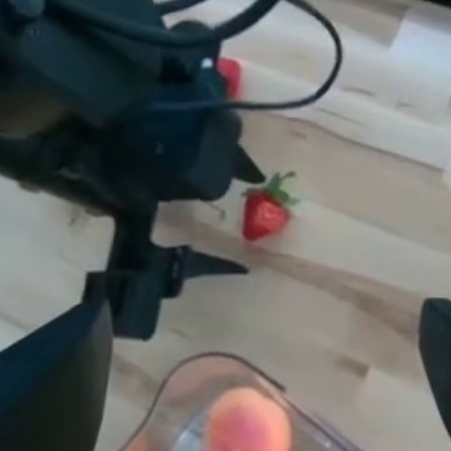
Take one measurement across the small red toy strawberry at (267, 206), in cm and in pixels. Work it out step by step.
Actual span ≈ 3.6 cm
Edges: (265, 184), (271, 234)
Apparent span = √((271 - 265)² + (234 - 184)²) = 50 px
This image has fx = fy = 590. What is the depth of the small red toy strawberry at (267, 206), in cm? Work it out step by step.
Distance from the camera = focal length · actual span / apparent span = 590 · 3.6 / 50 = 42.5 cm
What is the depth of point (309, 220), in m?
0.413
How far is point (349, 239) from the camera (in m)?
0.405
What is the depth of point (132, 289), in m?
0.296
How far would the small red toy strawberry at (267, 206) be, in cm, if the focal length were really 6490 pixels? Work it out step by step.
Distance from the camera = focal length · actual span / apparent span = 6490 · 3.6 / 50 = 467.3 cm
